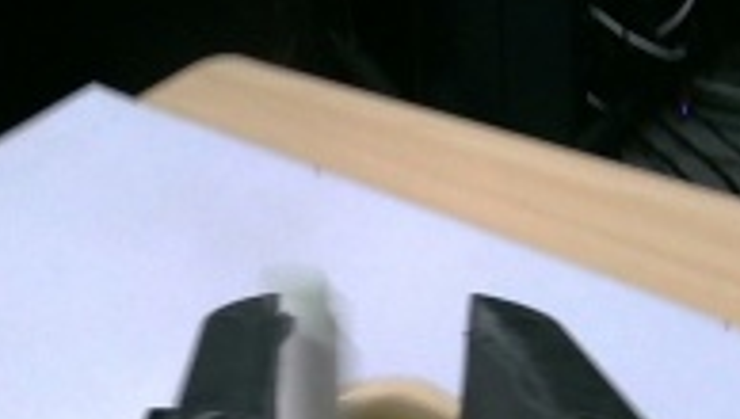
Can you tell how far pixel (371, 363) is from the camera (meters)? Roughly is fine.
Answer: 0.30
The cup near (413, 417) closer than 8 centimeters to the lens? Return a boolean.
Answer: False
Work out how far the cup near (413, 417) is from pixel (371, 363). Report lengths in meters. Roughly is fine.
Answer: 0.16
